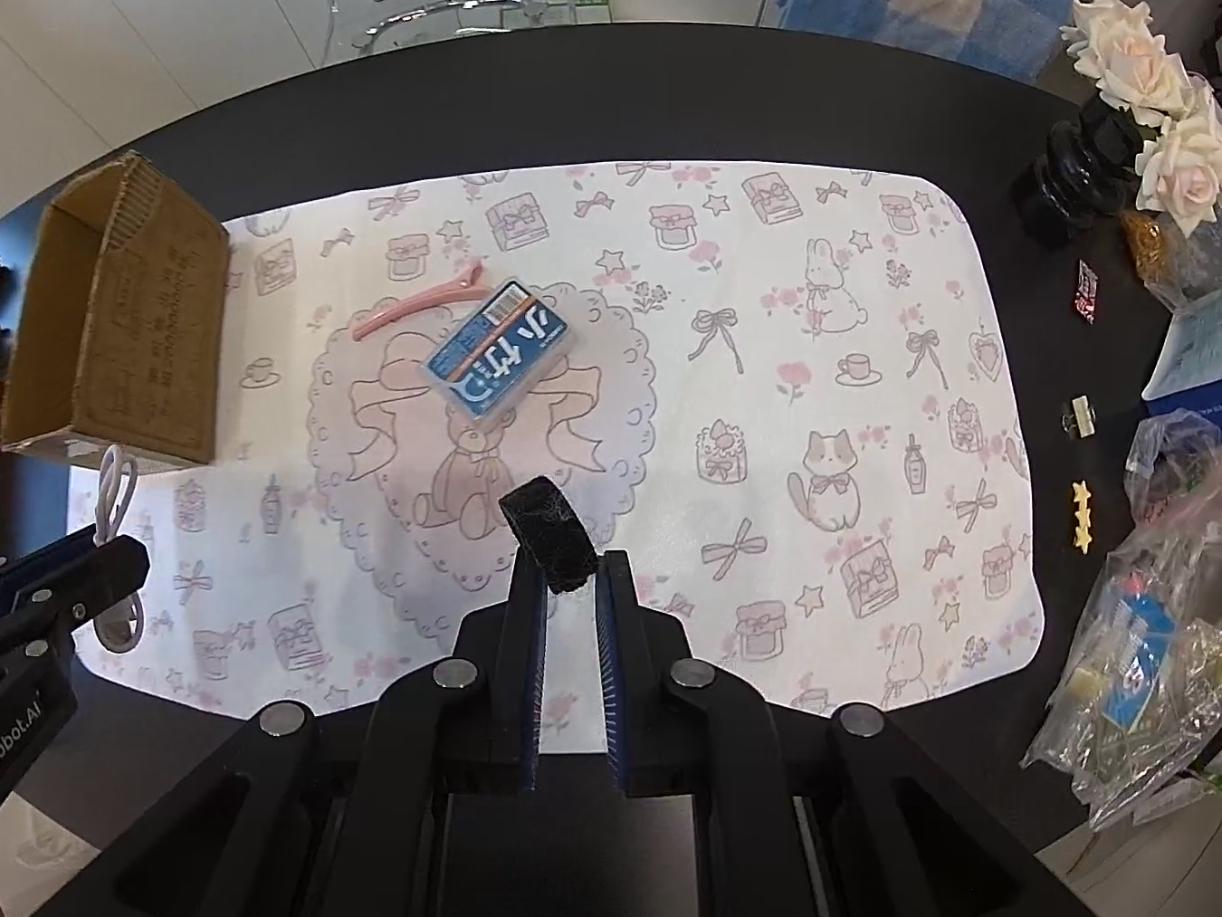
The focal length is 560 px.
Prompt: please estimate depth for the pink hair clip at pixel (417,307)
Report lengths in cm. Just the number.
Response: 35.2

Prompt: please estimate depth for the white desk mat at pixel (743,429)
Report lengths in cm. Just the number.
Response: 32.7

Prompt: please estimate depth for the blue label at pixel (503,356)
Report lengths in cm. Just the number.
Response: 31.4

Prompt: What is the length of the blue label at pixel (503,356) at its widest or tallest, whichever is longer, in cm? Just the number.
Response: 7.4

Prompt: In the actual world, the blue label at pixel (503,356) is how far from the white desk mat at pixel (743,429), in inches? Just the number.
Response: 5.9

